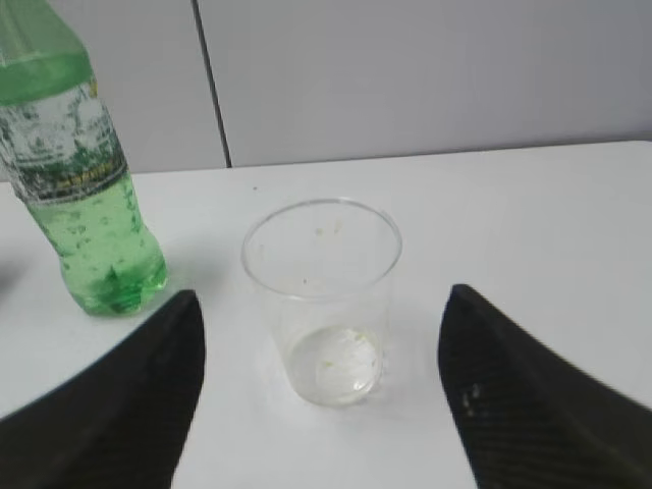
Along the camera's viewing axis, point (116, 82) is 0.41m out.
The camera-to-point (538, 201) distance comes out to 0.39m.
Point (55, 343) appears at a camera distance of 0.31m.
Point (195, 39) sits 0.38m from the camera.
